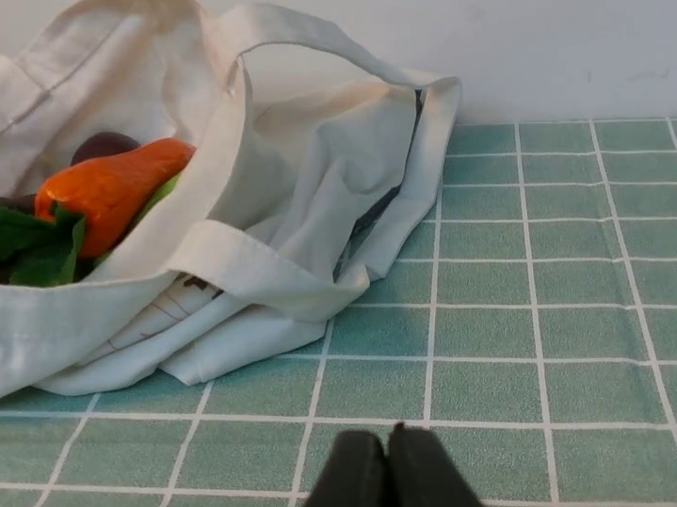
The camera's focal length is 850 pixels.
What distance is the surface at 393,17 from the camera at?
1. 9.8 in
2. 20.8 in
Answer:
2. 20.8 in
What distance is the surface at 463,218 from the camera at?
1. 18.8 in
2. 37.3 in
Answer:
1. 18.8 in
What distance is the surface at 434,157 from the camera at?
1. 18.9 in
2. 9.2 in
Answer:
1. 18.9 in
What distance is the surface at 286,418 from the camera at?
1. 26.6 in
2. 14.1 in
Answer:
2. 14.1 in
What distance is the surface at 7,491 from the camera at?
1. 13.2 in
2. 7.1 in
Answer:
1. 13.2 in
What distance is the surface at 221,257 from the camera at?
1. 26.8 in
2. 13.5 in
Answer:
2. 13.5 in
